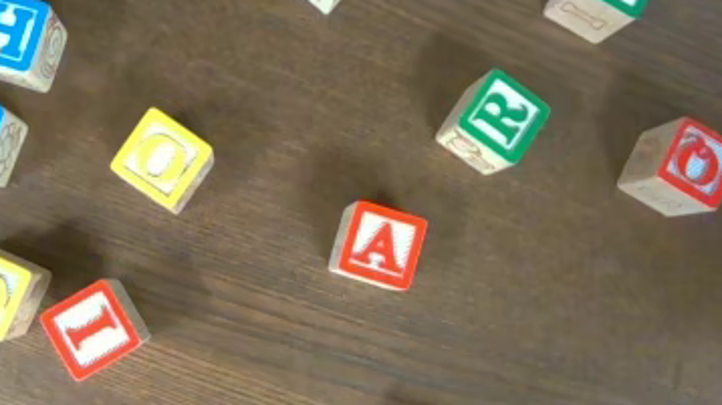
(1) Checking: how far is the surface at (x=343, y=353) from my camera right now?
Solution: about 28.9 centimetres
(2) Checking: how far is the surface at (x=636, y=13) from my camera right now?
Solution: about 29.8 centimetres
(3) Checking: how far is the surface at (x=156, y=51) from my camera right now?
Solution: about 28.9 centimetres
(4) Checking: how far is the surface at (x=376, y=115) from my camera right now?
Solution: about 30.5 centimetres
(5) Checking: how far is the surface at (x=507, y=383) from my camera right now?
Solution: about 30.1 centimetres
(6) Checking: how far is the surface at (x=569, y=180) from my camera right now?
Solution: about 31.8 centimetres
